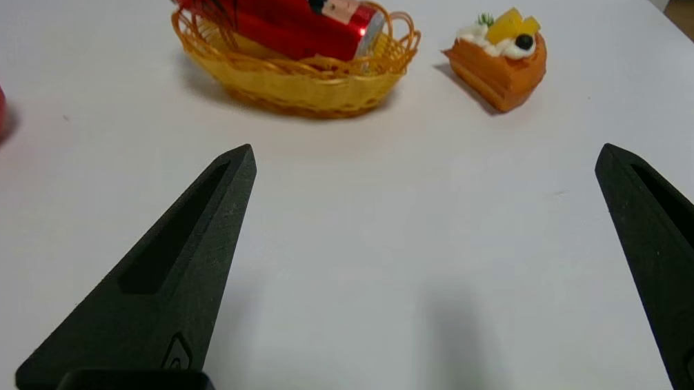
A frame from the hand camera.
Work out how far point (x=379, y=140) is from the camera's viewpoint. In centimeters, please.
Depth: 31.4 centimeters.
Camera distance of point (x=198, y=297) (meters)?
Roughly 0.087 meters.
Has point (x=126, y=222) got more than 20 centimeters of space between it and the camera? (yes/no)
yes
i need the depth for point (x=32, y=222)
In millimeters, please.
It's 259 millimeters away.
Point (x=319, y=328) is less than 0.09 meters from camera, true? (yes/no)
no
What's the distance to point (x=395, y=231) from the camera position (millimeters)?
Somewhere near 252 millimeters.
